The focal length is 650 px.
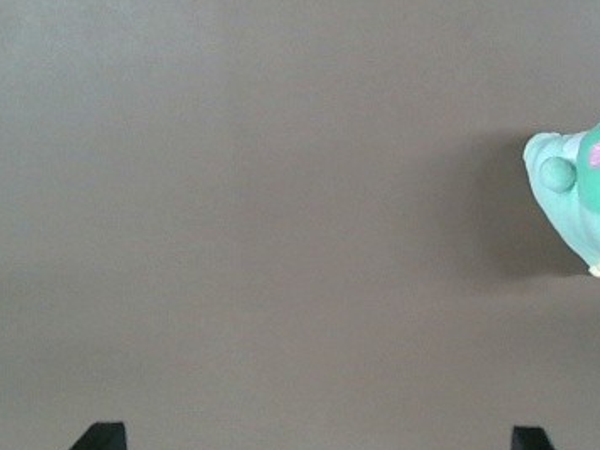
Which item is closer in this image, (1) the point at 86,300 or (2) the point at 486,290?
(2) the point at 486,290

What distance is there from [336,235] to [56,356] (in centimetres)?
28.7

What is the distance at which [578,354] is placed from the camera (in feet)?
1.903

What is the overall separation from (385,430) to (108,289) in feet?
0.945

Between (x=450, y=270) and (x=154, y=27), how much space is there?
33.3 cm

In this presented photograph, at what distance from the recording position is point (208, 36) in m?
0.562

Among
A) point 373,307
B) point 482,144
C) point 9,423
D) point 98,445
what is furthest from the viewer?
point 9,423

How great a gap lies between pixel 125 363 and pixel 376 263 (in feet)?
0.830

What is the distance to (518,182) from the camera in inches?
21.87

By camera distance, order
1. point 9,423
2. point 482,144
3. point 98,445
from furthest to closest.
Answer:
1. point 9,423
2. point 482,144
3. point 98,445

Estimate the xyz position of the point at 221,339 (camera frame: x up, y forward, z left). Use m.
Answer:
(-0.105, 0.615, 0.071)

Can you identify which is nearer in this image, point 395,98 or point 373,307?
point 395,98

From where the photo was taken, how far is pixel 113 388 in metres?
0.637

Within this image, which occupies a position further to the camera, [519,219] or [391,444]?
[391,444]

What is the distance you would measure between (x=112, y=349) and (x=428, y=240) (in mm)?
310

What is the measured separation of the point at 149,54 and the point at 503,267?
361 mm

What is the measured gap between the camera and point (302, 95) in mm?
562

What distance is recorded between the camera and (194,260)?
1.978 ft

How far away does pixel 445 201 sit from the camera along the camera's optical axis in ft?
1.857

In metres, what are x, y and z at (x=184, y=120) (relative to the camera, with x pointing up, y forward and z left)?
(0.091, 0.578, 0.099)

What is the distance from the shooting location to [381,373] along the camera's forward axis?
60.5cm

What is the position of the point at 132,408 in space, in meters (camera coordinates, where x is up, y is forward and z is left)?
(-0.173, 0.639, 0.156)

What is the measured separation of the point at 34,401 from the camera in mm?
649
